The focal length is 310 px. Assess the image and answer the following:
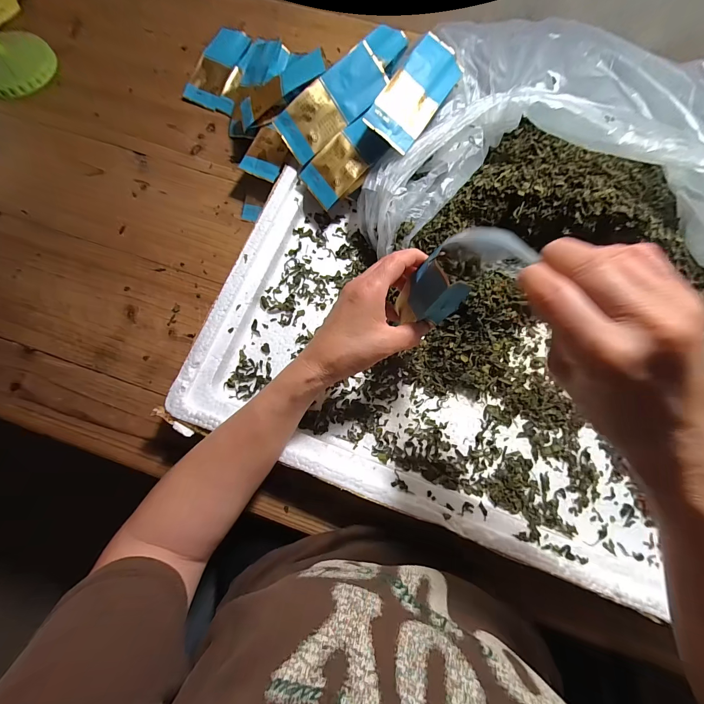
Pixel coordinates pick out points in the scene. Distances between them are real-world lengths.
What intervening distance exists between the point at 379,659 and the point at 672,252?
0.46 meters

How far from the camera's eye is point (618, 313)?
14.3 centimetres

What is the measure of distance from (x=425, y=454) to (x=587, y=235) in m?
0.30

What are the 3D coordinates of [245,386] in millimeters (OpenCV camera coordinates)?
(-119, 39, 347)

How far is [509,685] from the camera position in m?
0.18

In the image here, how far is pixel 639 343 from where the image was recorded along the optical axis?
0.439 ft

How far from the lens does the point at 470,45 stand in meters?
0.36

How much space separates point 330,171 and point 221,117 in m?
0.25

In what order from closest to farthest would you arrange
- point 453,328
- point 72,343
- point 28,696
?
point 28,696 → point 453,328 → point 72,343

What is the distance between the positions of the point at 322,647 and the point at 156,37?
822 mm

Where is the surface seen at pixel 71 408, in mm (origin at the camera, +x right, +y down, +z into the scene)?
(-327, 66, 363)

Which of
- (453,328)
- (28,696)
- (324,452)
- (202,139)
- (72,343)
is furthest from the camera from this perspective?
(202,139)

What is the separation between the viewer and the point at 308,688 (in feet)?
0.51

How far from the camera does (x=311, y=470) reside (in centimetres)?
30.0

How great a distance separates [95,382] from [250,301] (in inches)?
8.48

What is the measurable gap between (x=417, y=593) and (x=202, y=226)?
466mm

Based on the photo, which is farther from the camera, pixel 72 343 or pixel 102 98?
pixel 102 98

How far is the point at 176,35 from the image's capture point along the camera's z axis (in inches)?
20.07

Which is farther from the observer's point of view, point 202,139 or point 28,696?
point 202,139

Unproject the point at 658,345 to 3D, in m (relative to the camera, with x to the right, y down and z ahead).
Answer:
(0.130, -0.003, 0.132)

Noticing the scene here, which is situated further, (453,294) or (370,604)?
(453,294)

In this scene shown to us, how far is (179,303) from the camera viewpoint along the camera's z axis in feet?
1.29

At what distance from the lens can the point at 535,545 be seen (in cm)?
29.1
